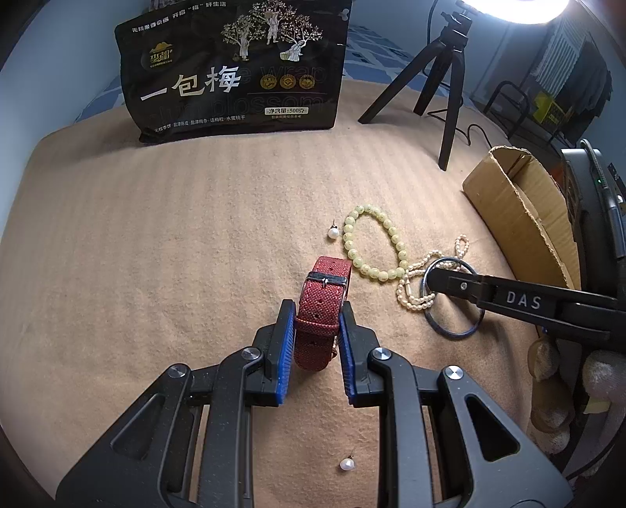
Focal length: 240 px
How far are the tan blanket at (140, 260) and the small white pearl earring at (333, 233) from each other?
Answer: about 153 millimetres
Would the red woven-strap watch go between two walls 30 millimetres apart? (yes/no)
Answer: yes
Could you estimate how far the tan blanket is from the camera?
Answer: about 151 millimetres
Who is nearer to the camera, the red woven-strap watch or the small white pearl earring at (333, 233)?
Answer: the red woven-strap watch
